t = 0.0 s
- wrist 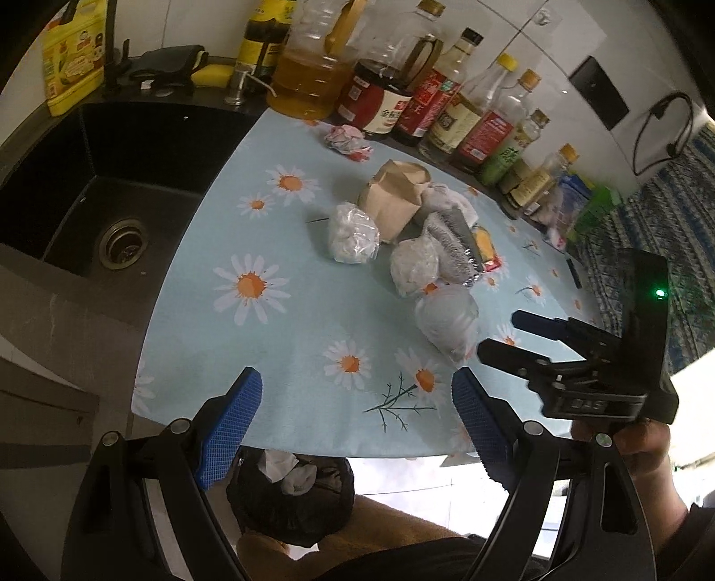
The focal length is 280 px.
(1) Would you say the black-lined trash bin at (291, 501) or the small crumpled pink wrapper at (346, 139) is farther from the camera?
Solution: The more distant is the black-lined trash bin.
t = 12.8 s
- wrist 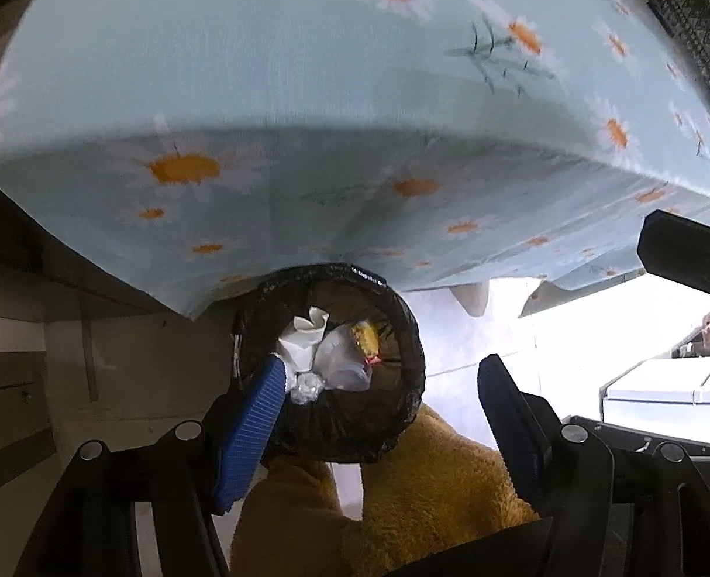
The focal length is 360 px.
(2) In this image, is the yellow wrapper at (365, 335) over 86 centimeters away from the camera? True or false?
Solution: false
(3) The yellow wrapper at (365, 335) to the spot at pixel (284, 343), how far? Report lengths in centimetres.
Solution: That's roughly 11.2 centimeters.
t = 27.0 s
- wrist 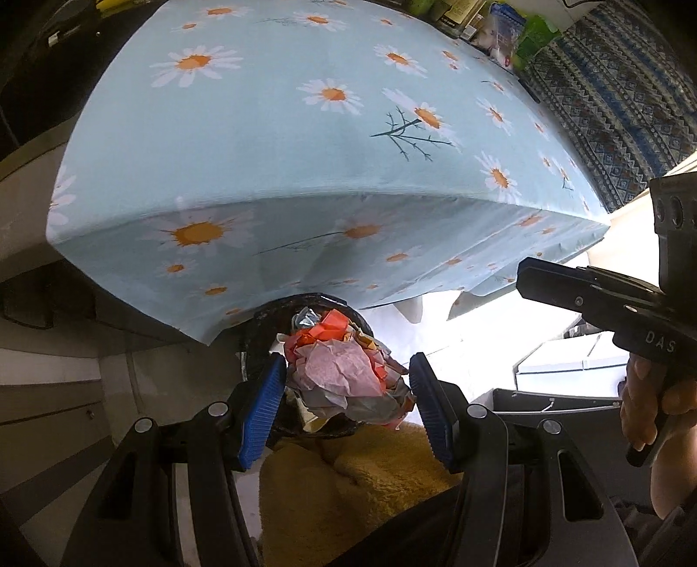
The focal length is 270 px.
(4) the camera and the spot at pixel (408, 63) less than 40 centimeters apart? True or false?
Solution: true
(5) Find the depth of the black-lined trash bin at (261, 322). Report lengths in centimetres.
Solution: I'd say 40.4 centimeters.
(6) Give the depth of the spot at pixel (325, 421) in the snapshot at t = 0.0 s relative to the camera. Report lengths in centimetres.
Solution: 19.2 centimeters or so.
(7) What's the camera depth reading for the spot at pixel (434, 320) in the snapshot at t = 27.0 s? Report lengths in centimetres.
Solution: 118.7 centimeters from the camera.
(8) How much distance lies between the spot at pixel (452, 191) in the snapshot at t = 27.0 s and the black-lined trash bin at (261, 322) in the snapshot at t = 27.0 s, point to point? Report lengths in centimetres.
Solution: About 34.3 centimeters.
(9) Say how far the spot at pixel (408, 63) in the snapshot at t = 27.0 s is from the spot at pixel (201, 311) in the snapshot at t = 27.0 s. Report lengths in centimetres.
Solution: The distance is about 35.0 centimeters.
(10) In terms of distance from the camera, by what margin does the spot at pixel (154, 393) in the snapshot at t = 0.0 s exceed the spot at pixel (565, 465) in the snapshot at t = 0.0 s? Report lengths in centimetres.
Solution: That's about 9.1 centimeters.
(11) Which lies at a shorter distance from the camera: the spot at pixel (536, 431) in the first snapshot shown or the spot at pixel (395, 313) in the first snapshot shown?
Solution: The spot at pixel (536, 431) in the first snapshot shown is closer.
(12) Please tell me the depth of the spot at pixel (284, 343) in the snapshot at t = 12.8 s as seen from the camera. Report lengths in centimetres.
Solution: 47.7 centimeters, roughly.
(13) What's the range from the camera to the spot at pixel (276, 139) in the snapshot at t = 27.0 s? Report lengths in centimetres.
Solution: Looks like 11.3 centimeters.
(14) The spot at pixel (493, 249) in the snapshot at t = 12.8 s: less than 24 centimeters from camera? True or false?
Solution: false
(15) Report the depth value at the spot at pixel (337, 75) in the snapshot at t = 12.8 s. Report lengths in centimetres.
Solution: It's 10.2 centimeters away.
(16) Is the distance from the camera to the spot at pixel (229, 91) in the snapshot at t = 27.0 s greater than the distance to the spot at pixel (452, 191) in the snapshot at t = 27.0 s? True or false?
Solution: false
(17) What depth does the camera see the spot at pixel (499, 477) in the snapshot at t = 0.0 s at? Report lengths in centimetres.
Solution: Approximately 6.6 centimeters.
